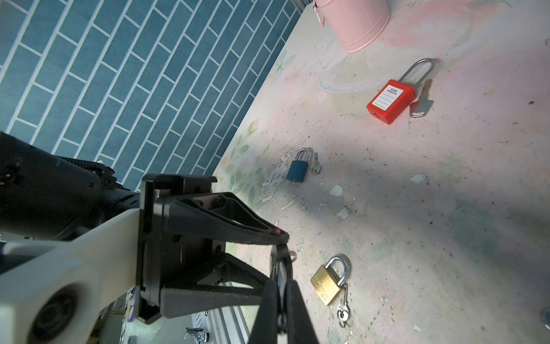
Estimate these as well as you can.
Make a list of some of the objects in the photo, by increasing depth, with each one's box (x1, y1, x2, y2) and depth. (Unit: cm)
- silver key: [337, 283, 350, 327]; 22.0 cm
- brass padlock: [311, 254, 351, 305]; 23.9 cm
- red padlock: [367, 58, 435, 124]; 25.3 cm
- pink metal bucket: [313, 0, 390, 53]; 33.3 cm
- blue padlock: [286, 148, 310, 183]; 34.6 cm

